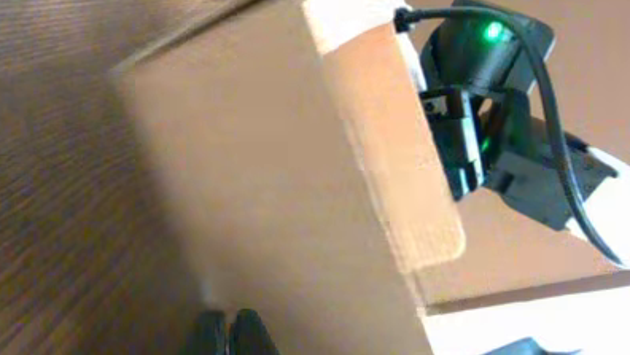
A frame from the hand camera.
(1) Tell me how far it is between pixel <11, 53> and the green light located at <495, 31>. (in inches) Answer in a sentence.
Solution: A straight line from pixel <11, 53> to the green light located at <495, 31> would be 11.7 inches long.
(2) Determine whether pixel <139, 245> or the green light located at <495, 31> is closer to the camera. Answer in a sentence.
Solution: In the depth comparison of pixel <139, 245> and the green light located at <495, 31>, the closer one is pixel <139, 245>.
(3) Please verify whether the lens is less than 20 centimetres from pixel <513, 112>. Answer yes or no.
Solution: no
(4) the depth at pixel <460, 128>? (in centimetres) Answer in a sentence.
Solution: The z-distance from the camera to pixel <460, 128> is 31.9 centimetres.
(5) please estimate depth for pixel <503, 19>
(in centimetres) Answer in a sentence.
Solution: Pixel <503, 19> appears at a camera distance of 35.2 centimetres.
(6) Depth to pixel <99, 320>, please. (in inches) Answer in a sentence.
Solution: The camera is separated from pixel <99, 320> by 7.8 inches.
